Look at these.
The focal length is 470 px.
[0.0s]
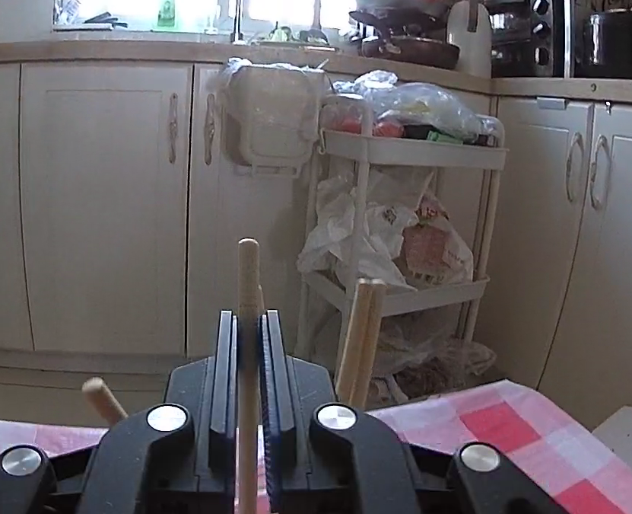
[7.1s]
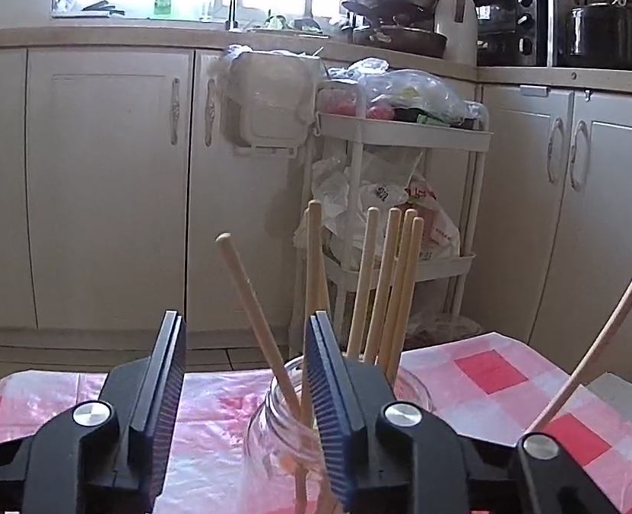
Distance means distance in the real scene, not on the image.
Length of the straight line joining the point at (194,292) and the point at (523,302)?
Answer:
79.6 cm
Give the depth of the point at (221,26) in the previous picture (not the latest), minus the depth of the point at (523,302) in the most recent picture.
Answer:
31.8 cm
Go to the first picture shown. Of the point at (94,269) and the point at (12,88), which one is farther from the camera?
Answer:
the point at (94,269)
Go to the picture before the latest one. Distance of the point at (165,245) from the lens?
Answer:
97.6 cm
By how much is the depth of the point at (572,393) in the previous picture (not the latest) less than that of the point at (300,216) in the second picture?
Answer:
22.4 cm
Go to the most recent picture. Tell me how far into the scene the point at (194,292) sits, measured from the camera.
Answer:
109.4 cm
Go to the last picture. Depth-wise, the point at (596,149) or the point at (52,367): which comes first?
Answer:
the point at (596,149)
